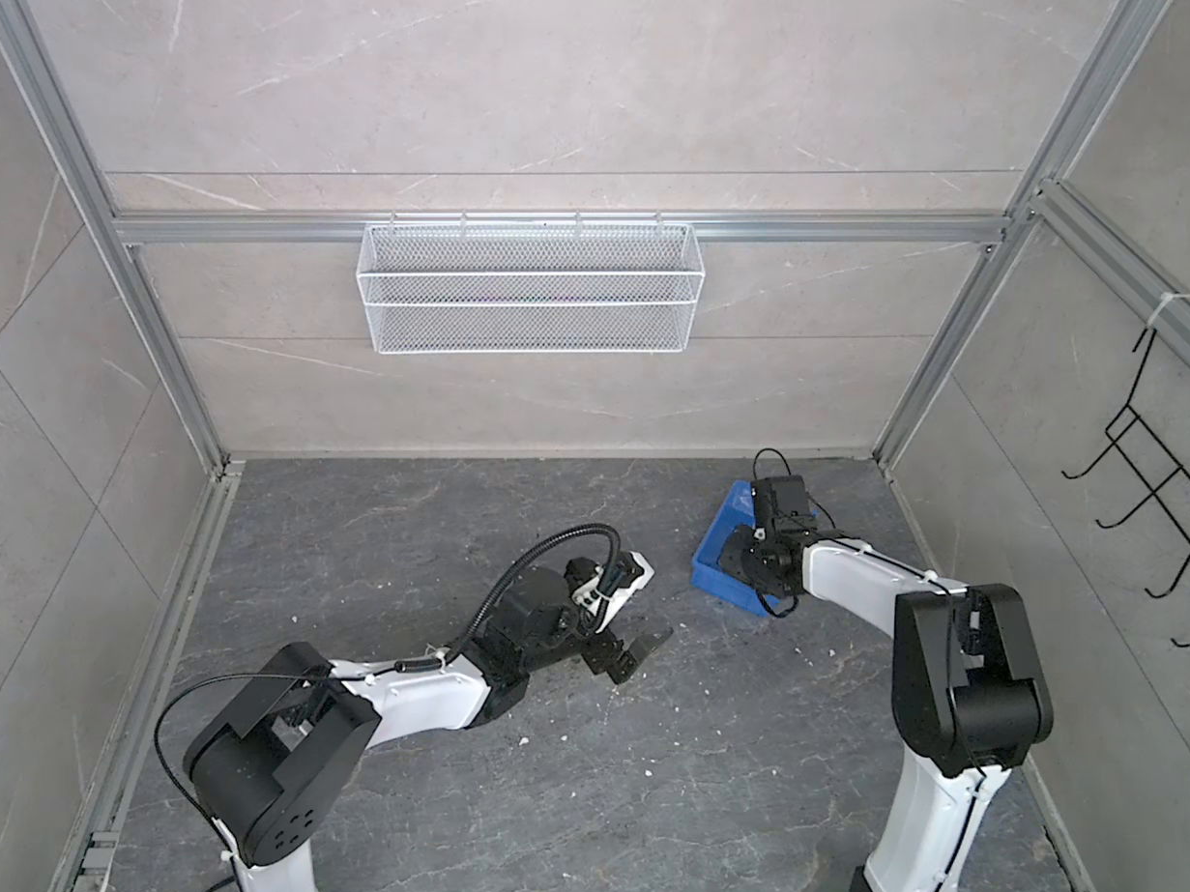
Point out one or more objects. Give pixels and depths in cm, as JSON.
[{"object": "white wire mesh basket", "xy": [443, 299], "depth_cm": 90.0}]
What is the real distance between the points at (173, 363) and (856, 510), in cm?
112.0
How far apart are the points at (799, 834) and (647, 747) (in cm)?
20.0
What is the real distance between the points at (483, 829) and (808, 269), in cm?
87.5
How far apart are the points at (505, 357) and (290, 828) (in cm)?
79.6
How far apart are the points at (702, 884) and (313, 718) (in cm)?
52.7
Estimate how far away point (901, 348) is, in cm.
110.7
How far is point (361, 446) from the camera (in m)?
1.268
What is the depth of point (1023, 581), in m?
0.978
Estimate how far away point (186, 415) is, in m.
1.168
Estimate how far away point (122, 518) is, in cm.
96.6
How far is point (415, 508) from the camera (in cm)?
116.5
